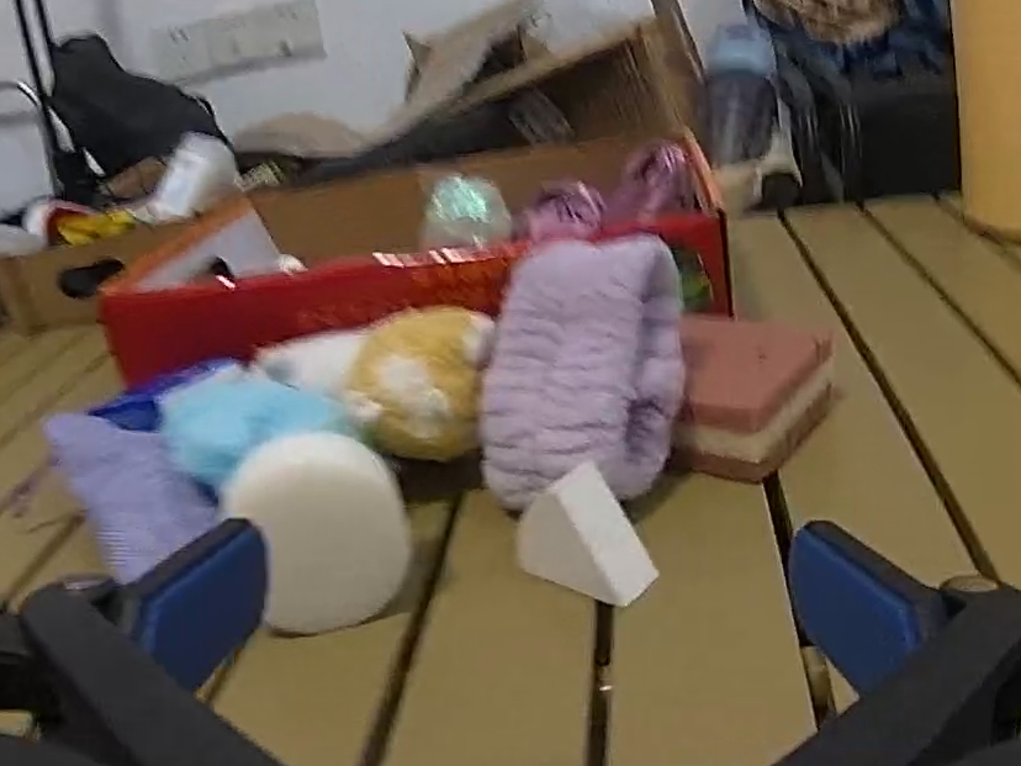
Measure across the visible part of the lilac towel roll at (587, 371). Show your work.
Actual size ≈ 6.9 cm
Endpoints: (484, 376), (683, 367)
Size in the image = √((683 - 484)² + (376 - 367)²) = 199 px
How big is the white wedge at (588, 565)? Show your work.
Actual size ≈ 4.1 cm
Endpoints: (544, 492), (615, 608)
Size in the image = √((615 - 544)² + (608 - 492)²) = 136 px
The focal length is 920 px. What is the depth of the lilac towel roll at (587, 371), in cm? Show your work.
Depth = focal length × actual size / size in the image = 920 × 6.9 / 199 = 31.9 cm
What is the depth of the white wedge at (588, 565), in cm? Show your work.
Depth = focal length × actual size / size in the image = 920 × 4.1 / 136 = 27.7 cm
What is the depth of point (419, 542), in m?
0.320
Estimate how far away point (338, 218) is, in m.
0.653
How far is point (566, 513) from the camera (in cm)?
26.9
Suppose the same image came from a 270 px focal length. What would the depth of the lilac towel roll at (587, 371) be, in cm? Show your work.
Depth = focal length × actual size / size in the image = 270 × 6.9 / 199 = 9.4 cm
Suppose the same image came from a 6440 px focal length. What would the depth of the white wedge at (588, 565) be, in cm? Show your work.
Depth = focal length × actual size / size in the image = 6440 × 4.1 / 136 = 194.1 cm
